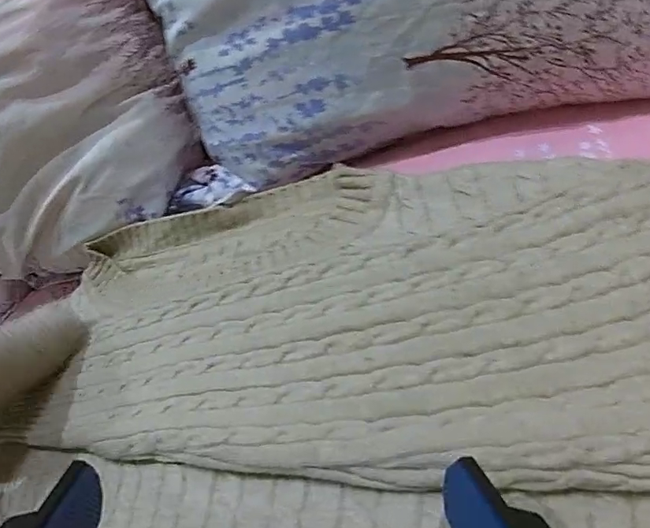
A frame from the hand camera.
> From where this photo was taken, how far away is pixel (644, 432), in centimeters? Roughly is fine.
12 cm
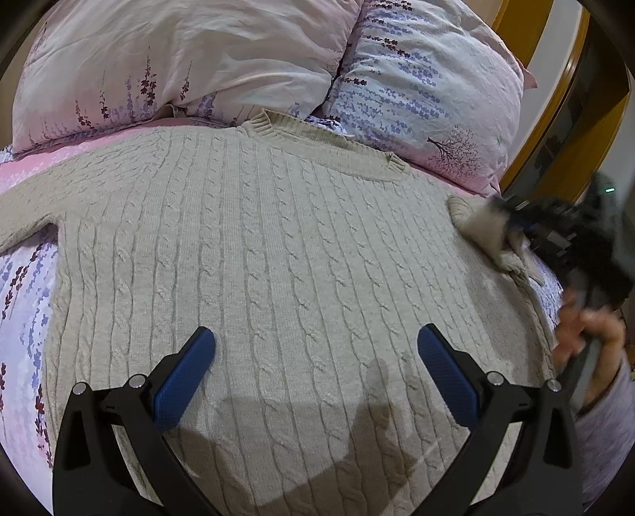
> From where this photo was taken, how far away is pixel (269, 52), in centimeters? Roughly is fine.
20 cm
